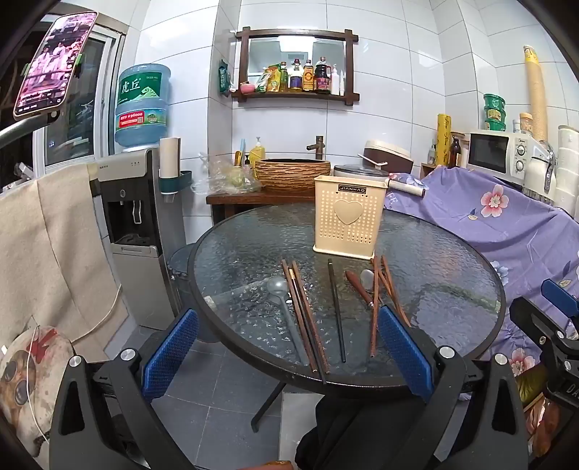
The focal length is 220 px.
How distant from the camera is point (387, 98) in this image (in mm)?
1123

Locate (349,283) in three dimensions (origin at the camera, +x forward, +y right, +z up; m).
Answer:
(0.369, 0.103, -0.070)

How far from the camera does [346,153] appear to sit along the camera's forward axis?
1301 millimetres

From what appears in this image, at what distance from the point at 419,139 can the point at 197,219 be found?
1.51 m

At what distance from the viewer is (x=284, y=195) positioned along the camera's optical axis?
3.196 feet

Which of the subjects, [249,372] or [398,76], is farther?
[398,76]

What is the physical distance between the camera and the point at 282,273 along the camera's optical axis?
400mm

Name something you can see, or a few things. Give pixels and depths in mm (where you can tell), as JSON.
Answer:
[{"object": "round glass table", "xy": [452, 260]}, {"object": "wooden-handled spoon", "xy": [358, 286], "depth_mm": 345}, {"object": "purple floral cover", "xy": [507, 224]}, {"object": "phone", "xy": [54, 62]}, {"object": "cream perforated utensil holder", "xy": [347, 221], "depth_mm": 428}, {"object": "beige cloth", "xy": [54, 253]}]

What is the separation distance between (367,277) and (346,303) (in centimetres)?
7.2

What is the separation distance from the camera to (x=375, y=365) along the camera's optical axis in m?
0.21

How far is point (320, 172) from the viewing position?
3.266 ft

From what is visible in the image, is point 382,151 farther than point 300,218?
Yes

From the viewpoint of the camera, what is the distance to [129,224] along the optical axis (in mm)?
826

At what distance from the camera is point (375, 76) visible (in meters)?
1.06

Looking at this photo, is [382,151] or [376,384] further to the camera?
[382,151]

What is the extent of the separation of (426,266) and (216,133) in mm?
1097

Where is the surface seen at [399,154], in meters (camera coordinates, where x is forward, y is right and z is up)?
(1.070, 0.620, 0.500)

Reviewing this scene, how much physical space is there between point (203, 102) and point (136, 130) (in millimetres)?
343
